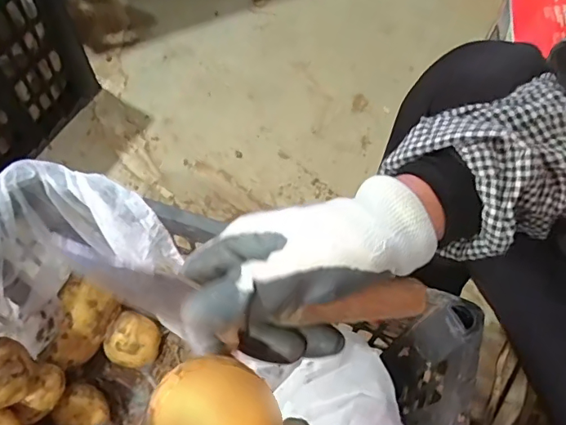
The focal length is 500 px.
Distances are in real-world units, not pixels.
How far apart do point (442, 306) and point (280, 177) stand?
0.471 m

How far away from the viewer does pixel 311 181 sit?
0.902m

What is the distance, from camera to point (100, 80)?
0.920 m

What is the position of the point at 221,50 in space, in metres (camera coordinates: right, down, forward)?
(-0.118, -0.311, 0.962)

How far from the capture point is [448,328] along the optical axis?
0.474 meters

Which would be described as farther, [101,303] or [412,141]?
[101,303]

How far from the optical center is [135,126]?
909 millimetres

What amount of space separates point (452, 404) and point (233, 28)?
80.6 centimetres

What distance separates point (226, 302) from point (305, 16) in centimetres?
93.1

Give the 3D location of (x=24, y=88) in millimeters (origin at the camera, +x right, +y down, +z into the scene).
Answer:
(-398, -191, 773)

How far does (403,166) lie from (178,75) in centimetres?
73.0

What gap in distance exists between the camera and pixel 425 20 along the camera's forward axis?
3.481 feet

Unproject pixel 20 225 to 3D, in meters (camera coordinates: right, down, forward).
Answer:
(-0.278, 0.013, 0.530)

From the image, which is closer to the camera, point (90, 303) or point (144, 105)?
point (90, 303)

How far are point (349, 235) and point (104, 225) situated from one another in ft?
1.105

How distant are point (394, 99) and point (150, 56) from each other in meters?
0.480

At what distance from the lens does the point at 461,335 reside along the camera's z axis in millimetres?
458

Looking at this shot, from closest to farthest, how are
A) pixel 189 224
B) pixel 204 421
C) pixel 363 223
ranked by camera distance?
pixel 204 421
pixel 363 223
pixel 189 224

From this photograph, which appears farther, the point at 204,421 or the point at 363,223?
the point at 363,223

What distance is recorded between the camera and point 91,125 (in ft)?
2.925

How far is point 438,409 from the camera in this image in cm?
46.7

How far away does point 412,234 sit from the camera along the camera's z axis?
0.262 metres

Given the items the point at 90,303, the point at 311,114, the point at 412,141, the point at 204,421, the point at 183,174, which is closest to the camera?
the point at 204,421
